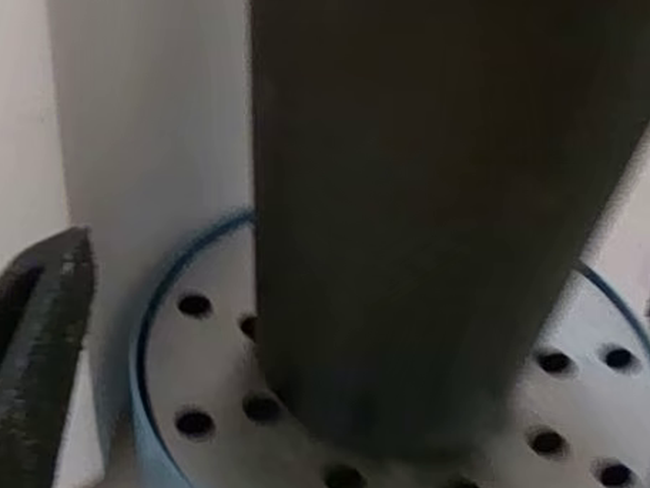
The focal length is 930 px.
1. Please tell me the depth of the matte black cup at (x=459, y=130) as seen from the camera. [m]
0.135 m
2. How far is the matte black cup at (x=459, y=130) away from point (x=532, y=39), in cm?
1.7 cm
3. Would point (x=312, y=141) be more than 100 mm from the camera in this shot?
yes
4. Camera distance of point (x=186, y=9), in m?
0.184 m
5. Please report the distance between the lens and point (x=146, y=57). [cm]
17.5 cm
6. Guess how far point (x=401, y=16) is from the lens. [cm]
12.4 cm
